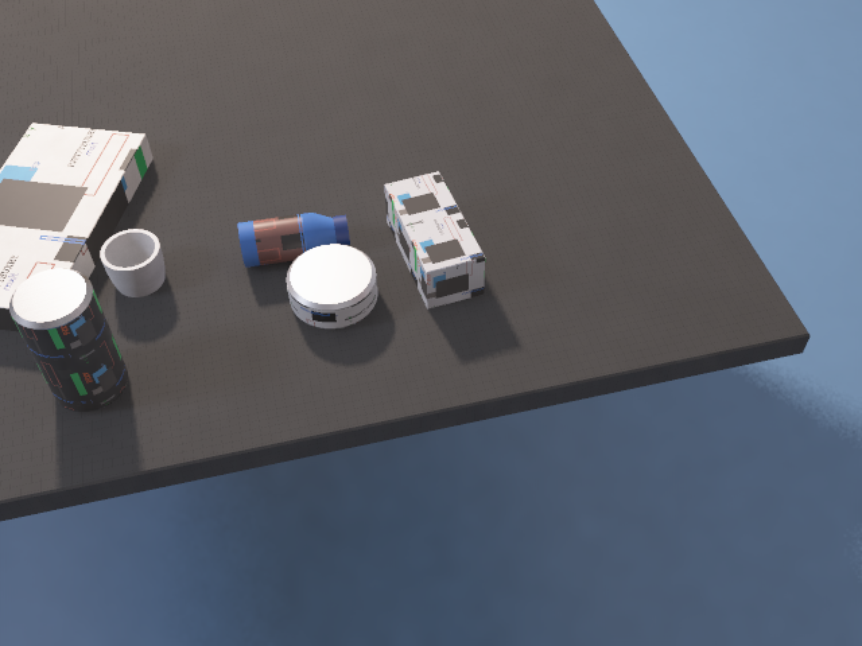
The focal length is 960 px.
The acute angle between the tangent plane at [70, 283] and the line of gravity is 90 deg.
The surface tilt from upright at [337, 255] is 90 deg.
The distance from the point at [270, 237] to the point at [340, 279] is 9cm.
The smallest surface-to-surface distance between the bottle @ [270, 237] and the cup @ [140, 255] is 8cm.
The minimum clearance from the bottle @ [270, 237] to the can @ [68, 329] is 15cm.
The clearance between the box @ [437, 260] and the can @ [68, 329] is 28cm.
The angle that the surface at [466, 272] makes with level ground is 90 deg.
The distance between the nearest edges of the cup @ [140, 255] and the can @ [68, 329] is 7cm.
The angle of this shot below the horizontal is 50 deg.
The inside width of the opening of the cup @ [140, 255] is 5cm.
